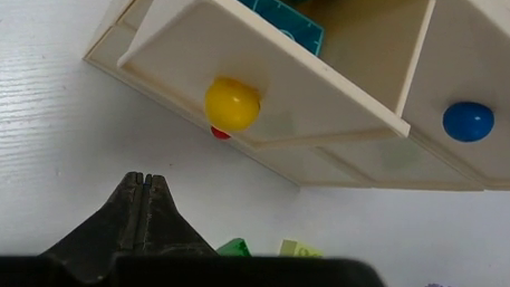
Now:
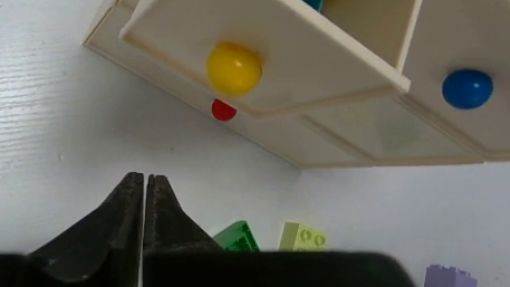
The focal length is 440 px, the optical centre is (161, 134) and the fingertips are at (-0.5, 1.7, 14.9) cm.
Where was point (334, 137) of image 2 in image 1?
[333, 158]
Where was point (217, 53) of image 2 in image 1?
[215, 88]
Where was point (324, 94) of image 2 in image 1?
[323, 131]
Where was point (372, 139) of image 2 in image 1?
[372, 161]
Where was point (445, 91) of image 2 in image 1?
[446, 122]
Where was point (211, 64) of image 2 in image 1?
[209, 98]
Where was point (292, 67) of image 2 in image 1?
[291, 105]
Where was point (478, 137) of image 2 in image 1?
[479, 166]
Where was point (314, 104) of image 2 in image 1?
[311, 139]
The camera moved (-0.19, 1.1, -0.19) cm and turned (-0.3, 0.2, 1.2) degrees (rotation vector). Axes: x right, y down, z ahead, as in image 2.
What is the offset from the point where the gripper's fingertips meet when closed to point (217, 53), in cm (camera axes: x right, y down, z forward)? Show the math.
In image 1: (215, 88)
Lens distortion: small
With the camera's turn undone = (215, 88) rotated by (0.3, -0.2, -1.2) degrees = (212, 85)
Shift in y = 85 - 53 = 32 px
Pixels from centre = 85 - 134 = -49 px
Depth = (focal length × move down - pixels from centre × move ahead) / shift = (440 × 1.1 - (-49) × (-0.19)) / 32 = (484 - 9.31) / 32 = 474.69 / 32 = 14.8 cm
Right of the camera = (x - centre x) × depth / focal length = (217 - 161) × 14.8 / 440 = 1.9 cm
Down from the camera = (y - centre y) × depth / focal length = (53 - 134) × 14.8 / 440 = -2.7 cm
Offset = (right, down, depth) - fingertips = (1.9, -2.7, 14.8) - (-0.5, 1.7, 14.9) = (2.4, -4.4, -0.1) cm
Between the fingers? no
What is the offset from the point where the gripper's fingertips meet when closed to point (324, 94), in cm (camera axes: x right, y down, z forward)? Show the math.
In image 1: (323, 131)
Lens distortion: small
With the camera's turn undone = (323, 131) rotated by (0.3, -0.2, -1.2) degrees = (321, 125)
Shift in y = 125 - 94 = 31 px
Pixels from centre = 125 - 134 = -9 px
Depth = (focal length × move down - pixels from centre × move ahead) / shift = (440 × 1.1 - (-9) × (-0.19)) / 31 = (484 - 1.71) / 31 = 482.29 / 31 = 15.6 cm
Right of the camera = (x - centre x) × depth / focal length = (324 - 161) × 15.6 / 440 = 5.8 cm
Down from the camera = (y - centre y) × depth / focal length = (94 - 134) × 15.6 / 440 = -1.4 cm
Offset = (right, down, depth) - fingertips = (5.8, -1.4, 15.6) - (-0.5, 1.7, 14.9) = (6.3, -3.1, 0.7) cm
Between the fingers? no
